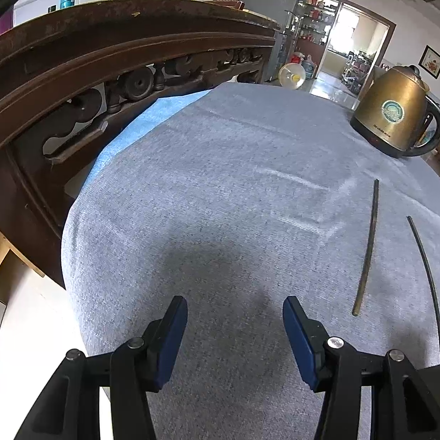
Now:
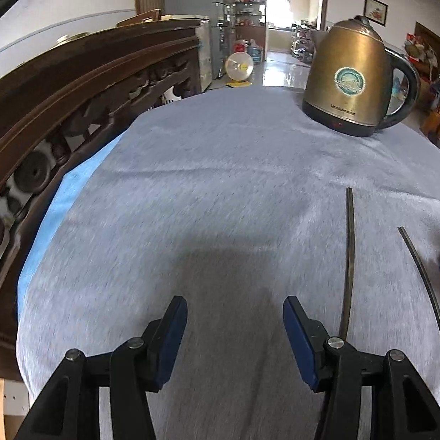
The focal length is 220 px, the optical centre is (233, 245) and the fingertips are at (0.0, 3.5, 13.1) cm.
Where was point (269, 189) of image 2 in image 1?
[324, 160]
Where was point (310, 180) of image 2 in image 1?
[352, 164]
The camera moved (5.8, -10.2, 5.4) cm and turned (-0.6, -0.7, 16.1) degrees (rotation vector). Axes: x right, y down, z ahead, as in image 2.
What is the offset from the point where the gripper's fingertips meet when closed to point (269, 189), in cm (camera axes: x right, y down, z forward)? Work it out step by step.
In image 1: (324, 160)
Lens distortion: too large to triangulate
Estimated depth ≈ 23.0 cm
Right of the camera ≈ 3.9 cm
Down from the camera ≈ -6.0 cm
From the fingertips = (right, down, depth) − fingertips = (3.9, -6.0, 23.0) − (0.0, 3.5, 13.1) = (3.9, -9.5, 9.9) cm
Between the fingers? no
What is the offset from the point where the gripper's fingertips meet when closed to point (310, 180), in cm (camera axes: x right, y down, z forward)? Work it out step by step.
In image 1: (352, 164)
Lens distortion: too large to triangulate
Estimated depth ≈ 24.0 cm
Right of the camera ≈ 9.2 cm
Down from the camera ≈ -7.7 cm
From the fingertips = (right, down, depth) − fingertips = (9.2, -7.7, 24.0) − (0.0, 3.5, 13.1) = (9.2, -11.2, 10.9) cm
Between the fingers? no
